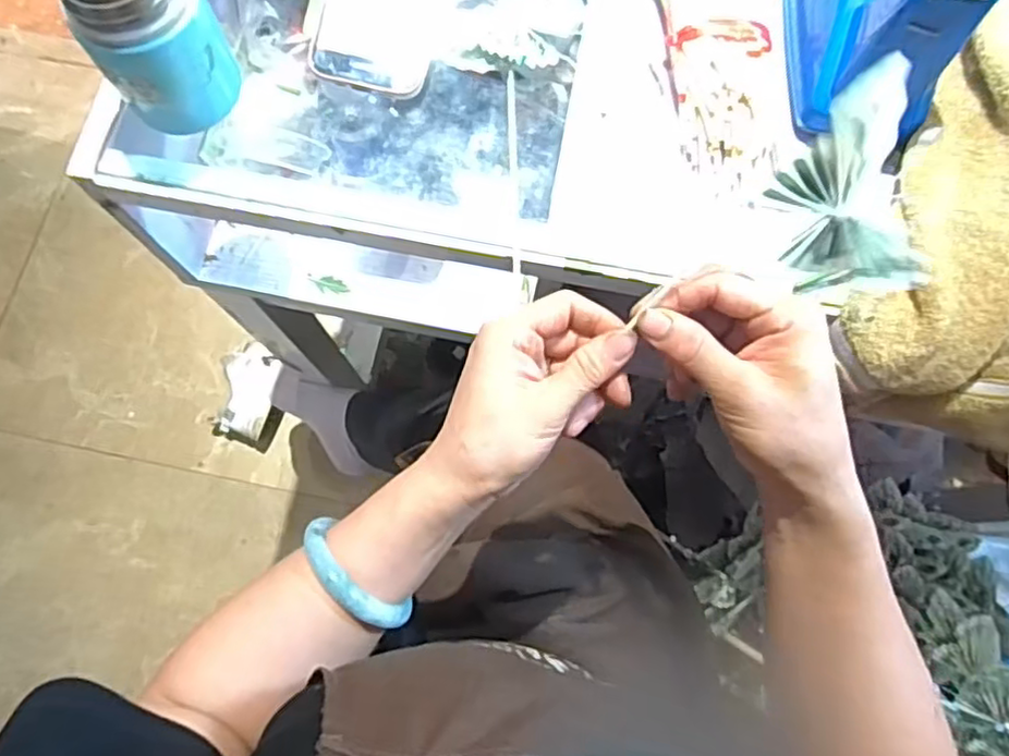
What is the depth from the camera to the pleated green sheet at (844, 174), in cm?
30.1
